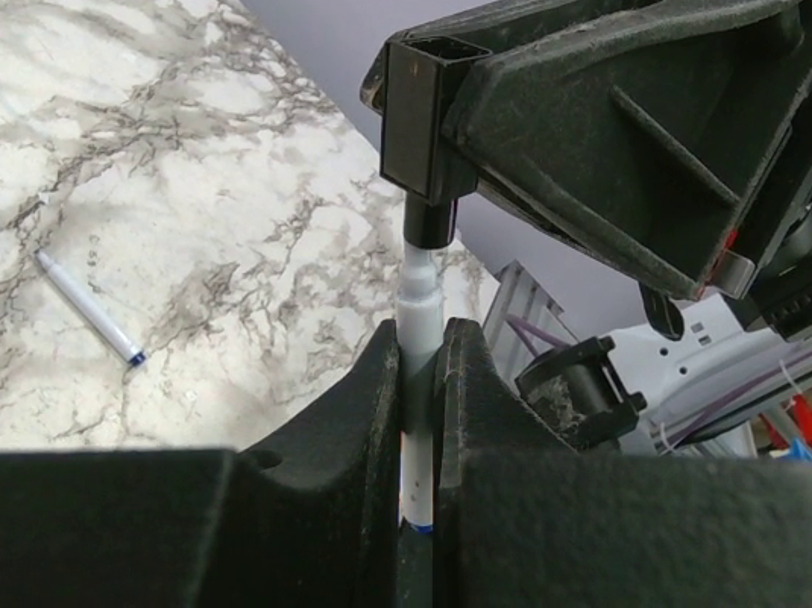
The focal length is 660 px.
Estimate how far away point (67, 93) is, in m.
0.454
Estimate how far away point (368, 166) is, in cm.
70.1
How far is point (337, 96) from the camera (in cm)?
76.9
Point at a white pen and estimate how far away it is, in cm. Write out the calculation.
Location: (76, 293)
Opposite edges: (38, 251), (140, 363)
Size in pixels = sqrt((140 - 38)**2 + (363 - 251)**2) = 151 px
True size ~ 8.4 cm
Distance = focal length * true size / size in pixels = 660 * 8.4 / 151 = 36.7 cm
